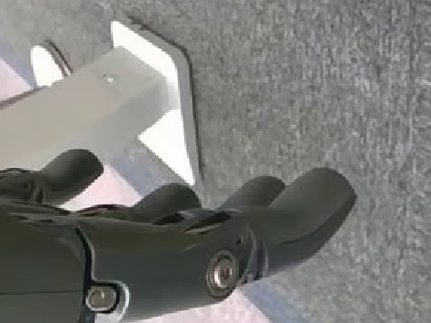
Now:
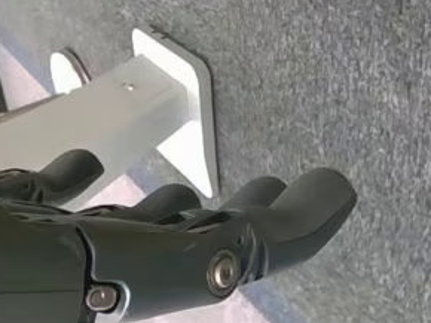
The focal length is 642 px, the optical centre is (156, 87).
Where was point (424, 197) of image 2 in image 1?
[396, 177]
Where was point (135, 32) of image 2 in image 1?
[114, 23]
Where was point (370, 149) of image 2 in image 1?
[344, 133]
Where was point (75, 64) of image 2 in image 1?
[55, 57]
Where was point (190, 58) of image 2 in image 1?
[169, 49]
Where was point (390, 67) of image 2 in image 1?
[360, 53]
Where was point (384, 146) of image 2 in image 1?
[357, 130]
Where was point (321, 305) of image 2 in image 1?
[302, 286]
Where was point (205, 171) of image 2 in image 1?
[187, 159]
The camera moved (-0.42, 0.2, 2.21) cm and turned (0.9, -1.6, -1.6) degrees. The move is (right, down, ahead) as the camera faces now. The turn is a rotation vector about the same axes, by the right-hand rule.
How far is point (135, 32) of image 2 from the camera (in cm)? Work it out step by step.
In image 1: (114, 23)
Lens distortion: small
Corrected for the turn = (114, 23) rotated by (-0.9, 1.6, 1.6) degrees = (134, 32)
Shift in x = 134 − 135 = -1 px, too small to triangulate
Depth ≈ 165.1 cm
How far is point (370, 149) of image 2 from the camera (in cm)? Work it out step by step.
In image 1: (344, 133)
Lens distortion: small
Corrected for the turn = (344, 133) rotated by (-0.9, 1.6, 1.6) degrees = (362, 149)
Shift in x = 362 − 370 = -8 px, too small to triangulate
Depth ≈ 96.9 cm
